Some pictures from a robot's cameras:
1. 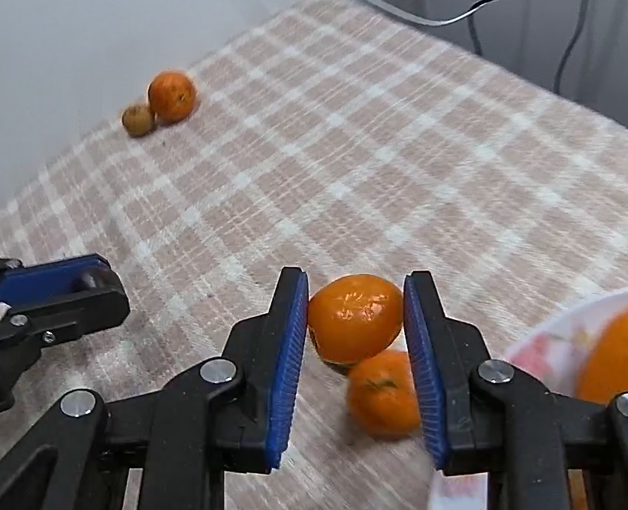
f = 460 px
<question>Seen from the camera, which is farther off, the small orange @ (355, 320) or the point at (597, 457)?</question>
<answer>small orange @ (355, 320)</answer>
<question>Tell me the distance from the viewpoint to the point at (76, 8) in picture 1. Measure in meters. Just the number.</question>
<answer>0.296</answer>
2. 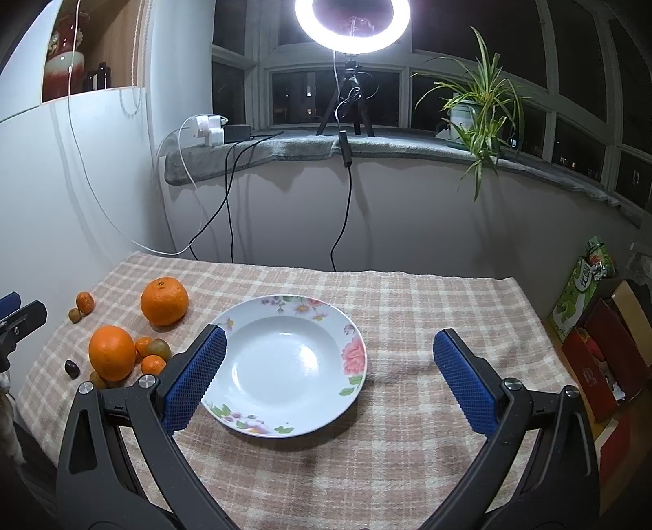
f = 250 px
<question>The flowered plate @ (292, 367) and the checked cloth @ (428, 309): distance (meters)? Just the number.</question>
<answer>0.202</answer>
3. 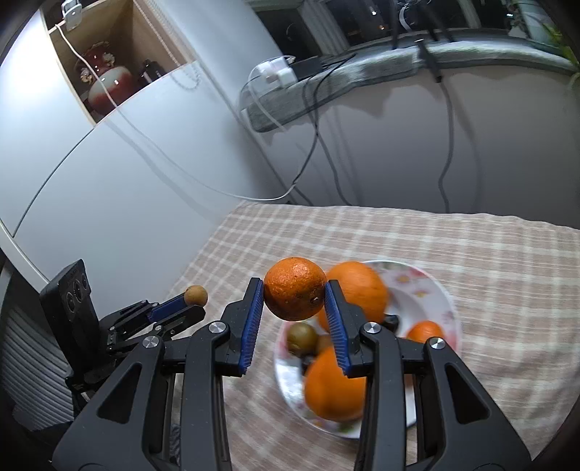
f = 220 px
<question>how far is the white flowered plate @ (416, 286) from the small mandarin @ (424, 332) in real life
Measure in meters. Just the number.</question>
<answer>0.059</answer>
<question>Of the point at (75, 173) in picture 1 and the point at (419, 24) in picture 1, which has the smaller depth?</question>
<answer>point at (75, 173) in picture 1</answer>
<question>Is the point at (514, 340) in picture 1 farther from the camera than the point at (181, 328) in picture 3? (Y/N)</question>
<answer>Y</answer>
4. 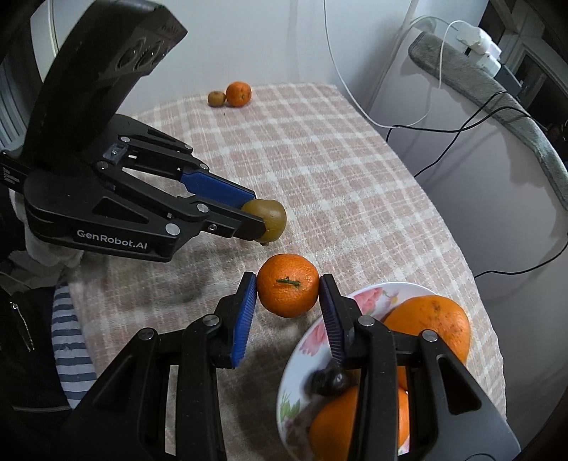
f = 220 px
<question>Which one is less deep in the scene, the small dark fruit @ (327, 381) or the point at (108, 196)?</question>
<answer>point at (108, 196)</answer>
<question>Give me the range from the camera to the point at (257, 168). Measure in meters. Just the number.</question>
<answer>0.232</answer>
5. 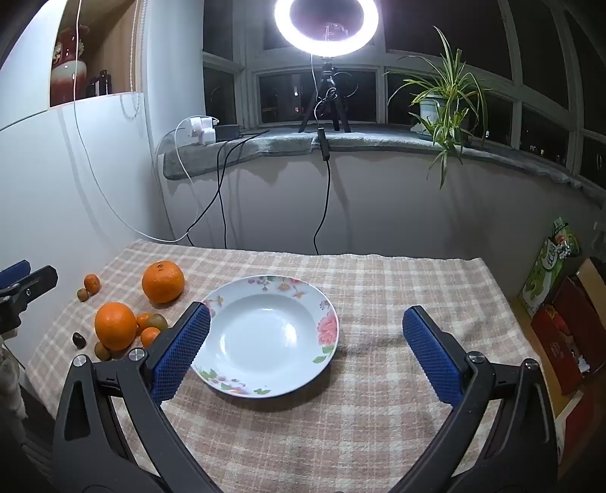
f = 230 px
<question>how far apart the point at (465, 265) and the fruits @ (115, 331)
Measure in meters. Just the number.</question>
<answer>0.570</answer>
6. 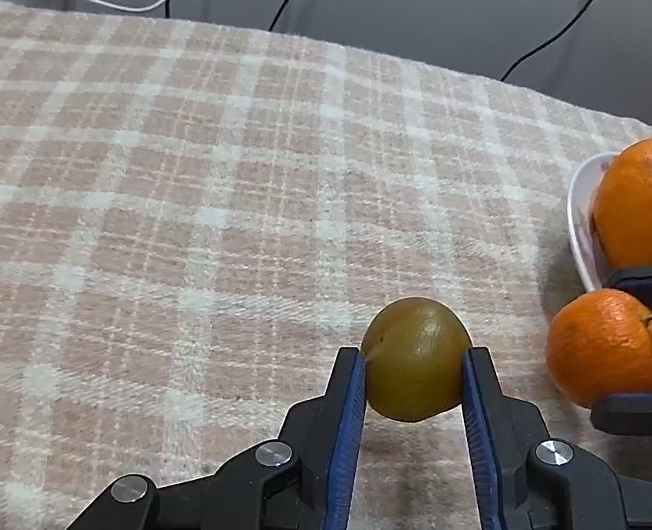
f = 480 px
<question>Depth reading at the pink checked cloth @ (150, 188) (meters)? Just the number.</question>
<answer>0.192</answer>
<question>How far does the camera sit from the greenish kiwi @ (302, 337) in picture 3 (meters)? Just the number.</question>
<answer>0.192</answer>
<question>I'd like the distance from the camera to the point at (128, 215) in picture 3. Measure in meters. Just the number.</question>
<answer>0.389</answer>
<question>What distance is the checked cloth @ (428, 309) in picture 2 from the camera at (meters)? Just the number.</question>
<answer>0.330</answer>
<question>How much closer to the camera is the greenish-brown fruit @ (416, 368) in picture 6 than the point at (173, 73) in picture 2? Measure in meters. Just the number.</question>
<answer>0.341</answer>
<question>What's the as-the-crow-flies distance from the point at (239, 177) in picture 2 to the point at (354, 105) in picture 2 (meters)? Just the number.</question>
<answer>0.295</answer>
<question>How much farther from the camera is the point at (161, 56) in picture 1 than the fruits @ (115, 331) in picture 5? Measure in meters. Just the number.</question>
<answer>0.164</answer>
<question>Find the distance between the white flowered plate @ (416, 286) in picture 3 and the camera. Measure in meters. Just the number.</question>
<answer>0.189</answer>
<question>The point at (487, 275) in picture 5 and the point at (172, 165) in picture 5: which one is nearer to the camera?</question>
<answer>point at (487, 275) in picture 5</answer>
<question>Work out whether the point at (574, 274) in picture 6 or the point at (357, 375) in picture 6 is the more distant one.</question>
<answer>point at (574, 274) in picture 6</answer>
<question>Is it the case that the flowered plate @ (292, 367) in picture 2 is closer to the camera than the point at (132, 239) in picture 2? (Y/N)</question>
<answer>Y</answer>
